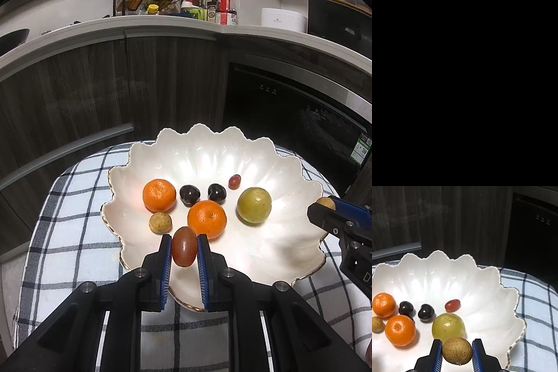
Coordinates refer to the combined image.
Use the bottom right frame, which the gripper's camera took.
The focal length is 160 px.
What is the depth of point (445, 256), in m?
0.312
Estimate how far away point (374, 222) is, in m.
0.517
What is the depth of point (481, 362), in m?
0.091
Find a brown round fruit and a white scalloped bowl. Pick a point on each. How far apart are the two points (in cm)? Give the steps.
Brown round fruit: at (456, 350), depth ≈ 10.9 cm
White scalloped bowl: at (480, 282), depth ≈ 28.1 cm
Gap in the image plane ≈ 7.9 cm
Depth gap = 28.1 - 10.9 = 17.2 cm
Total distance = √(gap in the image plane² + depth gap²) = √(7.9² + 17.2²) = 18.9 cm
